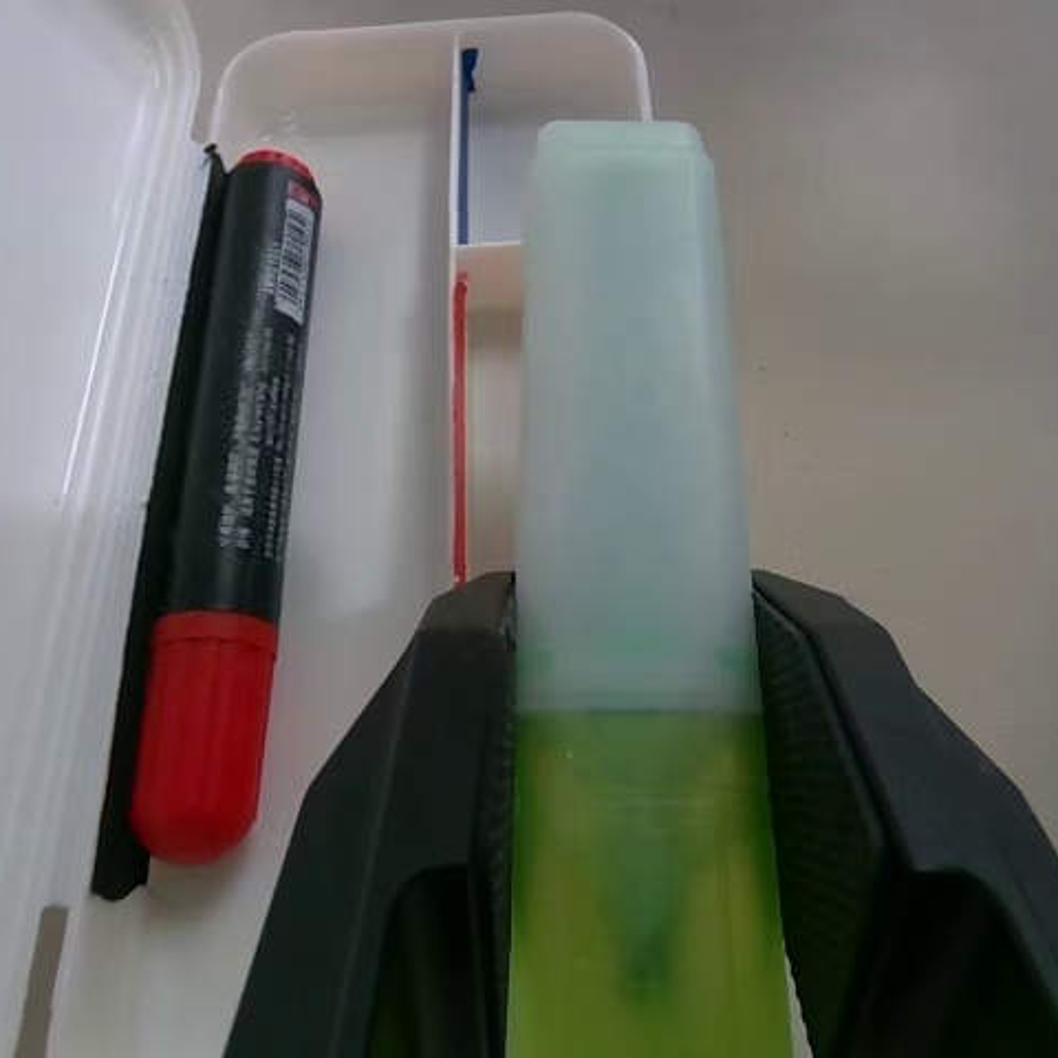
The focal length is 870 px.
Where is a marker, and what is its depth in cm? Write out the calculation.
Location: (217, 629)
Edge pixels: (180, 501), (287, 514)
Span in the image = sqrt((287 - 180)^2 + (514 - 501)^2) = 108 px
Actual span ≈ 1.7 cm
Depth = focal length * actual span / span in the image = 870 * 1.7 / 108 = 13.7 cm
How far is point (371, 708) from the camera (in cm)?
7.3
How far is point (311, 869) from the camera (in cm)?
6.2
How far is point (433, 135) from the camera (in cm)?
18.7
